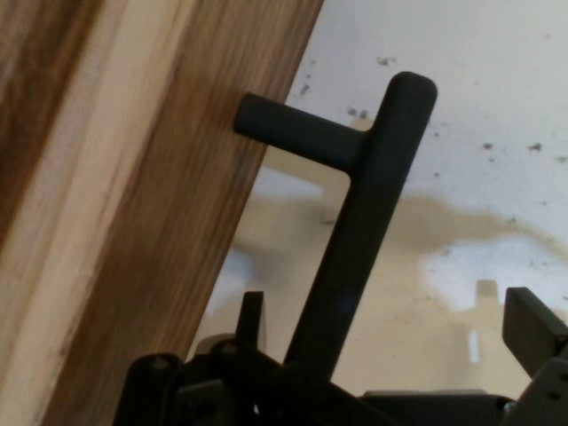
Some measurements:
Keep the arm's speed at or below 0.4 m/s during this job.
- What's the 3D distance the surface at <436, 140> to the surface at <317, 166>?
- 0.051 m.
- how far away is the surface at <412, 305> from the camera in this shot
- 0.221 m.
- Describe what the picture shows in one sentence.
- A black bar handle sticks out from a striped brown wooden surface above a pale, speckled floor, with parts of a black gripper along the bottom and right edges.
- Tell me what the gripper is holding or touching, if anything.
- The gripper does not appear to be holding anything.
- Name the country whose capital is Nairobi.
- Kenya
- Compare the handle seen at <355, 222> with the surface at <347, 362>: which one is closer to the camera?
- The handle seen at <355, 222>.
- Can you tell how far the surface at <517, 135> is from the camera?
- 0.220 m.
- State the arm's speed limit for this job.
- The arm's speed limit is 0.4 m/s.
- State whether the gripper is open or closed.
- It is open.
